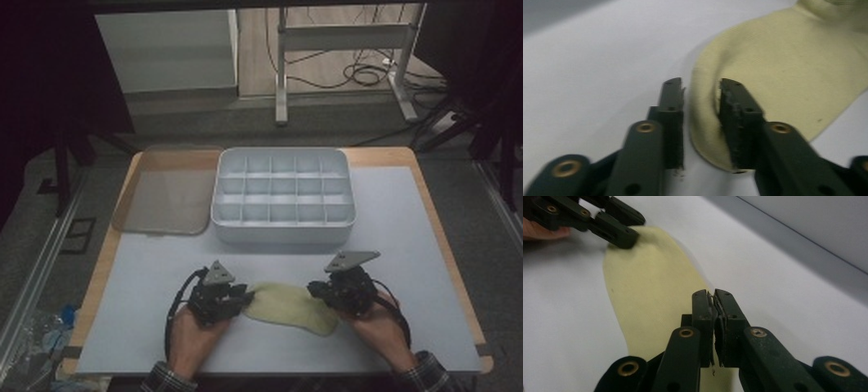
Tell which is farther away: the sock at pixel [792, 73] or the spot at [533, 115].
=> It would be the sock at pixel [792, 73].
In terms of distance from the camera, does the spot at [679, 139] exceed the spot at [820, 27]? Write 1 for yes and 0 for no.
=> 0
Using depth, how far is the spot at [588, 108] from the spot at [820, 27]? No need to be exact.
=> About 17 centimetres apart.
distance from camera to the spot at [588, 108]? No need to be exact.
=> It's roughly 10 centimetres from the lens.
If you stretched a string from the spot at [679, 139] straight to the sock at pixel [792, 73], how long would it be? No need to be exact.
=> Looks like 9 centimetres.
